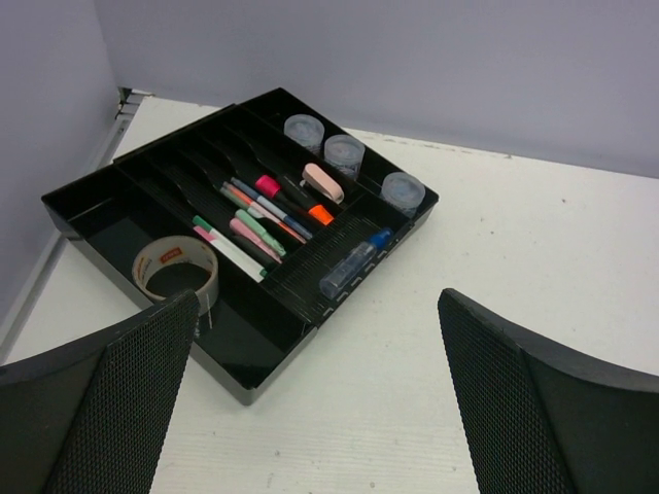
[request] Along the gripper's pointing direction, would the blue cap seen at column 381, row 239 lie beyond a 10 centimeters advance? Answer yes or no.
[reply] yes
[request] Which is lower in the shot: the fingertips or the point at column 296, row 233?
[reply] the fingertips
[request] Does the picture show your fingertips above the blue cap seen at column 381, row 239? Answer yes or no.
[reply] no
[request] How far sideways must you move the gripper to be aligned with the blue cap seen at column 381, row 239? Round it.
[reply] 7 centimeters to the right
